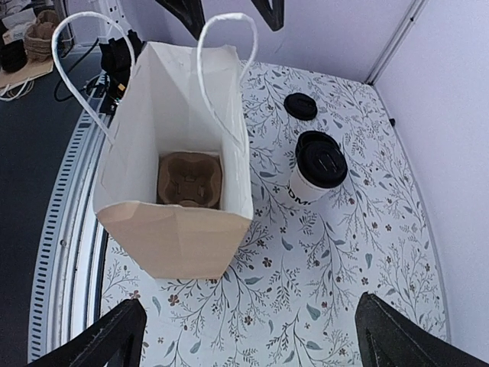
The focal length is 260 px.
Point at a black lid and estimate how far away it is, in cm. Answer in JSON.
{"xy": [322, 162], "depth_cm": 40.3}
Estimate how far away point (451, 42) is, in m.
0.456
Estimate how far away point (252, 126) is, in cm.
57.5
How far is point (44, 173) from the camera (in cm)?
42.1
